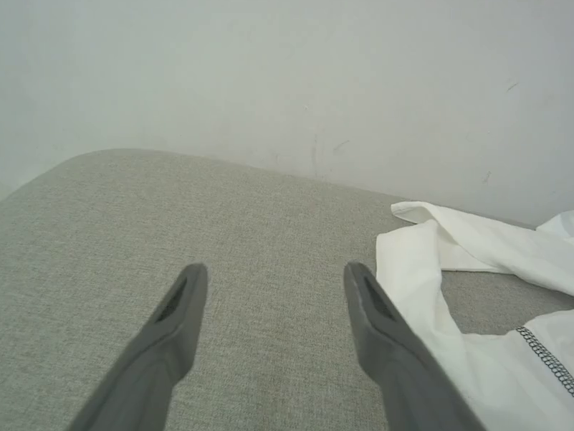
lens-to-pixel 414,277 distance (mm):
234
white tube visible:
no
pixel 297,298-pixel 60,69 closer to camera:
pixel 297,298
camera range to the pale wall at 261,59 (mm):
495
